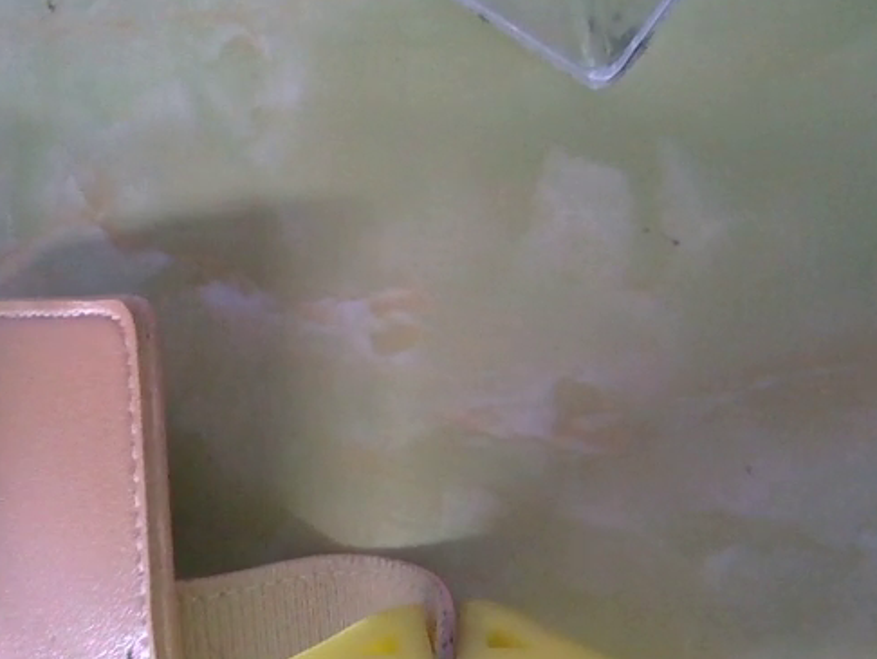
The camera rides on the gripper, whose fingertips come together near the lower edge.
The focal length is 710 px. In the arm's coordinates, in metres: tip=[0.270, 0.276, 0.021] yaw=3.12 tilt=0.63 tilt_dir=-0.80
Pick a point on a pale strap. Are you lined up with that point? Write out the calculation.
Pale strap: at (289, 611)
Going straight down, the gripper lands at: (469, 621)
Error right in the picture ~ -0.029 m
Error up in the picture ~ -0.002 m
Picture right, in the arm's axes = (cos(yaw), sin(yaw)) = (cos(3.12), sin(3.12)) = (-1.000, 0.022)
Picture up, in the arm's axes = (-sin(yaw), cos(yaw)) = (-0.022, -1.000)
Move = error right * picture right + error up * picture up = -0.029 * (-1.000, 0.022) + (-0.002) * (-0.022, -1.000) = (0.029, 0.001) m
New position = tip + move = (0.270, 0.276) + (0.029, 0.001) = (0.299, 0.277) m
Length of the move = sqrt(0.029**2 + 0.001**2) = 0.029 m
Lined up (within 0.02 m)? 0.029 >= 0.02, so no
